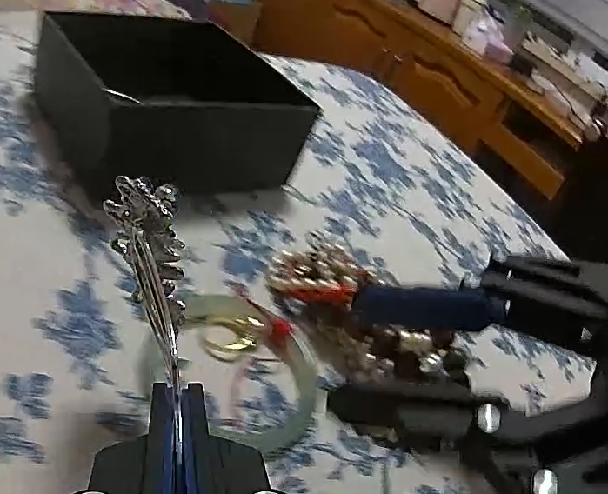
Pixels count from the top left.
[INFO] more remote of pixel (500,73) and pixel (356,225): pixel (500,73)
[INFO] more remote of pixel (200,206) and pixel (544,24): pixel (544,24)
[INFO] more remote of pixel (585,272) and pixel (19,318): pixel (585,272)
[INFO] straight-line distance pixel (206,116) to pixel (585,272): 188 millimetres
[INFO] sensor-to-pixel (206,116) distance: 247 millimetres
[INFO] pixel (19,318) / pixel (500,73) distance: 1524 millimetres
